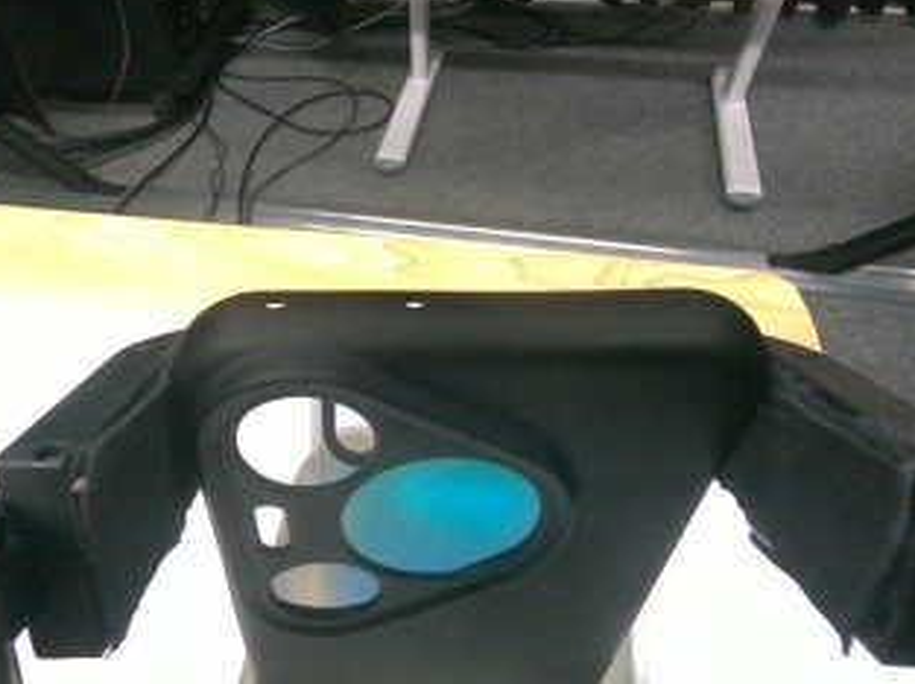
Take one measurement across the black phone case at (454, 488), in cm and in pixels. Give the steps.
Physical size ≈ 6.9 cm
Endpoints: (203, 488), (705, 488)
Apparent size = 705 - 203 = 502 px
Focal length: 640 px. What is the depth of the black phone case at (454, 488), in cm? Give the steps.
Distance = focal length · physical size / apparent size = 640 · 6.9 / 502 = 8.8 cm
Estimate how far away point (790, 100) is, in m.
1.53
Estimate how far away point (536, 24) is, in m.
1.81
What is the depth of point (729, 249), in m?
1.25
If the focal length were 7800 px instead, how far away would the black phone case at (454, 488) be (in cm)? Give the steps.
Distance = focal length · physical size / apparent size = 7800 · 6.9 / 502 = 107.2 cm
